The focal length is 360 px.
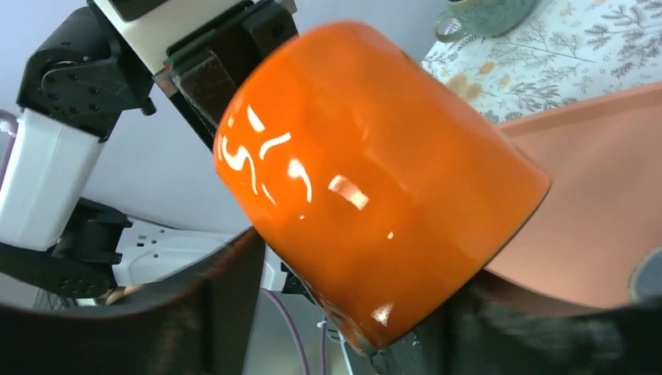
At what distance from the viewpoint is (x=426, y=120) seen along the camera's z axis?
0.291ft

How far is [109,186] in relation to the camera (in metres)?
0.67

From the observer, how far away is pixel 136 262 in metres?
0.40

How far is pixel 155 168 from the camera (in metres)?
0.68

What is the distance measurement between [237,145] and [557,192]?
1.152ft

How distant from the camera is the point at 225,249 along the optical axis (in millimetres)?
111

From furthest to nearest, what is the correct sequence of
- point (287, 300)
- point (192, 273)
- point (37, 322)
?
point (287, 300)
point (192, 273)
point (37, 322)

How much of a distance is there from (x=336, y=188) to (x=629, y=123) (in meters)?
0.35

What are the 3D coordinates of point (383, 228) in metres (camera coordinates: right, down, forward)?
(0.013, 0.010, 0.087)

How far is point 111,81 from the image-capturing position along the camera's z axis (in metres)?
0.23

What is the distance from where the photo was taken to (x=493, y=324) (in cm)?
6.5

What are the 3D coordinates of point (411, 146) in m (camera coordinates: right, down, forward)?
(0.019, -0.010, 0.087)

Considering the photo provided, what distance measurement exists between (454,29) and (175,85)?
522 millimetres

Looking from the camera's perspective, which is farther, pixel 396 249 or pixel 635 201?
pixel 635 201

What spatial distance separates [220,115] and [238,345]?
105 millimetres

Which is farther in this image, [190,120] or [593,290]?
[593,290]

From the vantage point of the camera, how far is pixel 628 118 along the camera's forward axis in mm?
319

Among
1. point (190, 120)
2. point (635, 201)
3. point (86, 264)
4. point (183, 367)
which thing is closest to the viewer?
point (183, 367)

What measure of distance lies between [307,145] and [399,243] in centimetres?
3.3

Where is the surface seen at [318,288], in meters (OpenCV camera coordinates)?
(-0.004, 0.028, 0.100)

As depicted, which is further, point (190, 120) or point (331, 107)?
point (190, 120)

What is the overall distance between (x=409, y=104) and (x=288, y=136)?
3.2 centimetres

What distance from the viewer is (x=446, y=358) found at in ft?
0.31
